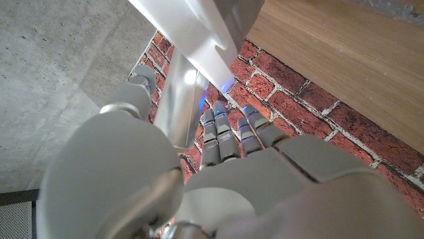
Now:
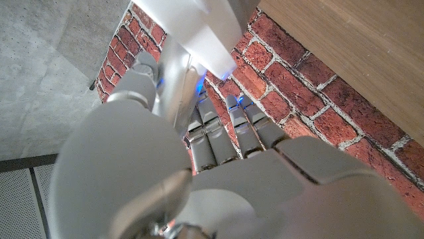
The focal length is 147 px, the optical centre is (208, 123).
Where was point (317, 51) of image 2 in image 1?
[316, 79]
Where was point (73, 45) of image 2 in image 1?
[94, 82]
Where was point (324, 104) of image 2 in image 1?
[332, 129]
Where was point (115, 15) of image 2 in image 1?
[133, 57]
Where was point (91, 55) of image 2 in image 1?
[108, 90]
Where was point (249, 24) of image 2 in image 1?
[250, 59]
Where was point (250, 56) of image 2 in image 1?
[253, 87]
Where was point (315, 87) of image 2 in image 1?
[320, 112]
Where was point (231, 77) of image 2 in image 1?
[236, 106]
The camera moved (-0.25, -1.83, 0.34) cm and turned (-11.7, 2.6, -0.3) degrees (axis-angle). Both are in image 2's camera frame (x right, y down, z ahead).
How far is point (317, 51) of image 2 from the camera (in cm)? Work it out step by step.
In image 1: (316, 79)
Lens distortion: small, but non-square pixels can throw off triangulation
Depth by eye ≈ 38.8 cm
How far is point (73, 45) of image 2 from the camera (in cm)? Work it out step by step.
In image 1: (94, 82)
Lens distortion: small, but non-square pixels can throw off triangulation
Depth by eye ≈ 75.7 cm
